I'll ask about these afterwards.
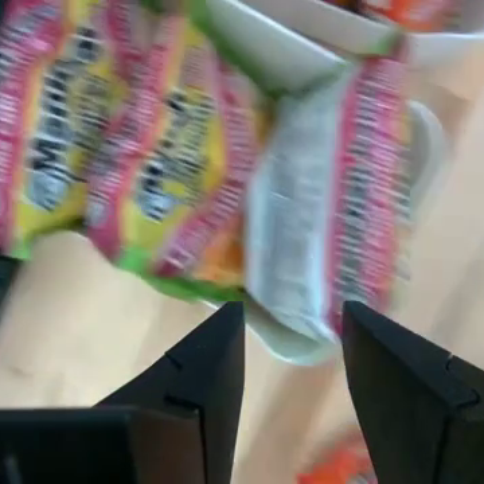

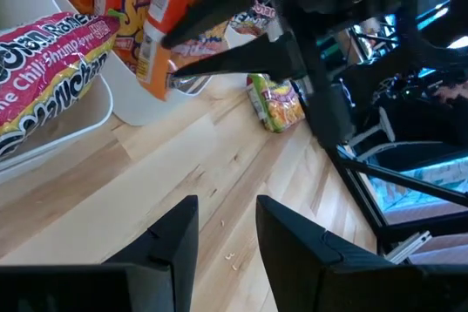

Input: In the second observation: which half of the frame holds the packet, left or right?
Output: Left.
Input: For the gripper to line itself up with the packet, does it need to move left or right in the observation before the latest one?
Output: Right.
